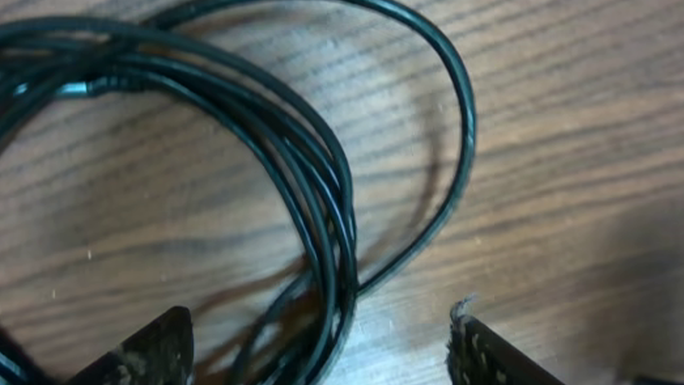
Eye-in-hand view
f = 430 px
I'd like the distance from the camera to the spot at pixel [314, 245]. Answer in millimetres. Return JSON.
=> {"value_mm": 157}
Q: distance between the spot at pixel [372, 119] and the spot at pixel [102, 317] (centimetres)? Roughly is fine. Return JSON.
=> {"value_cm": 12}
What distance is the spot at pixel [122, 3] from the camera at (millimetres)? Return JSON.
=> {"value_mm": 128}
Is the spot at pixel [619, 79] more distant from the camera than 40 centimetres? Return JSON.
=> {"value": false}
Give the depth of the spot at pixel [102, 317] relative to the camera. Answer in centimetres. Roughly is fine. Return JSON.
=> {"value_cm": 15}
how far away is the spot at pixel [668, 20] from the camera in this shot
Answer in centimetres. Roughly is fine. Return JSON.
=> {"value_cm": 17}
